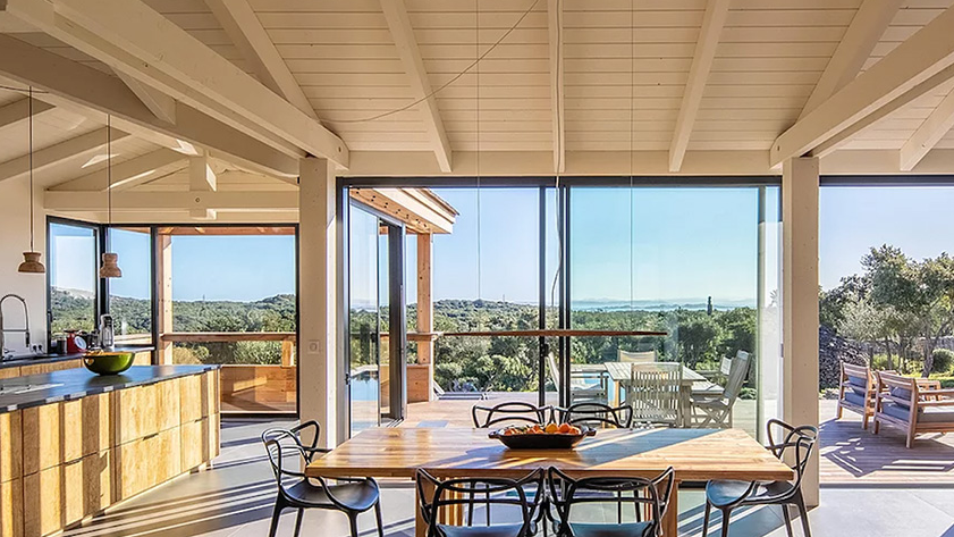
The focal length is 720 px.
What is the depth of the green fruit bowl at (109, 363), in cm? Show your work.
Endpoints: (83, 359), (134, 358)
Physical span ≈ 39.0 cm
Span in the image = √((134 − 83)² + (359 − 358)²) = 51 px
Distance from the camera = focal length × physical span / span in the image = 720 × 39.0 / 51 = 550.6 cm
